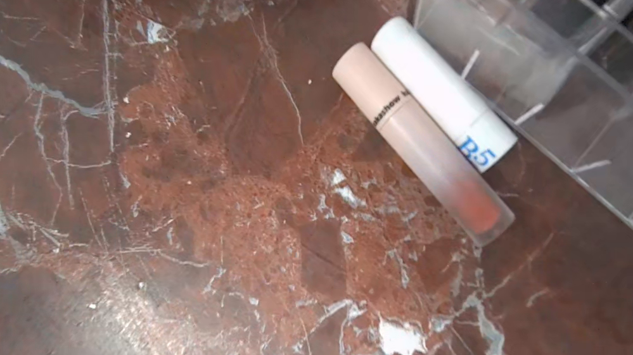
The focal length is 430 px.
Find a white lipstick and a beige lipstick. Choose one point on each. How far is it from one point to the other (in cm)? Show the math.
White lipstick: at (442, 93), depth ≈ 17.0 cm
Beige lipstick: at (421, 138), depth ≈ 16.9 cm
Offset in the image plane ≈ 1.9 cm
Depth offset = 17.0 - 16.9 = 0.1 cm
Total distance = √(offset in the image plane² + depth offset²) = √(1.9² + 0.1²) = 1.9 cm
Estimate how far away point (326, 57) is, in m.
0.192
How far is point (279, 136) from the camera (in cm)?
19.4
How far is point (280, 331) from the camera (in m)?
0.190
